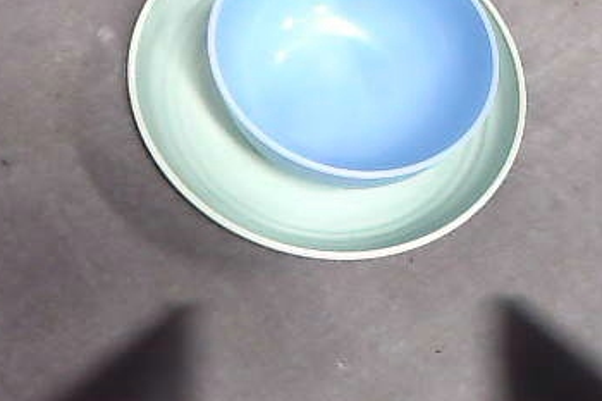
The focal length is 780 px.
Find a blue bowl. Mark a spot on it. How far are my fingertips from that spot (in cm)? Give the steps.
Where the fingertips would meet: pixel (352, 321), depth ≈ 12.3 cm
Blue bowl: pixel (355, 54), depth ≈ 41.8 cm
Ahead = object depth − fingertip depth = 41.8 − 12.3 = 29.5 cm
Right of the fingertips ≈ 0.4 cm
Down from the fingertips ≈ -7.2 cm
Distance = √(ahead² + right² + down²) = √(29.5² + 0.4² + (-7.2)²) = 30.4 cm
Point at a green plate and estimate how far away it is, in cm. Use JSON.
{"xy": [293, 214], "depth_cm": 36.6}
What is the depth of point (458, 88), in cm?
39.2
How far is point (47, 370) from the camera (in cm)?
32.9
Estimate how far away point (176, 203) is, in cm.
37.4
